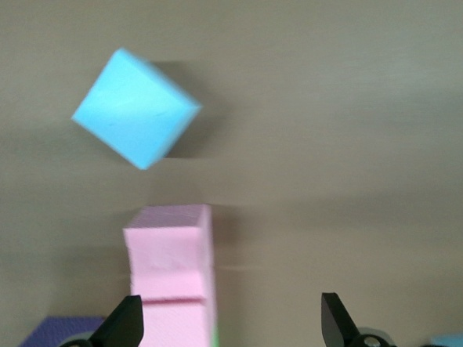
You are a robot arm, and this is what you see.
**For the fingers to point straight at the pink block at 176,338, how much horizontal and vertical travel is needed? Give it in cm.**
5.3cm left and 7.9cm down, roughly.

**sideways offset the blue block at 135,109 vs gripper
Give it in cm.**
Looks like 7.1cm left.

**From the fingertips, how far forward (along the gripper axis) is the blue block at 135,109? Give it in cm.**
6.1cm from the fingertips.

**What's the image-vertical offset of the blue block at 135,109 from the gripper's line in the wrist camera? Give it in cm.**
Target offset 10.9cm up.

**What's the forward offset of the pink block at 176,338 from the fingertips along the tool axis? Give it in cm.**
Looks like 8.6cm.

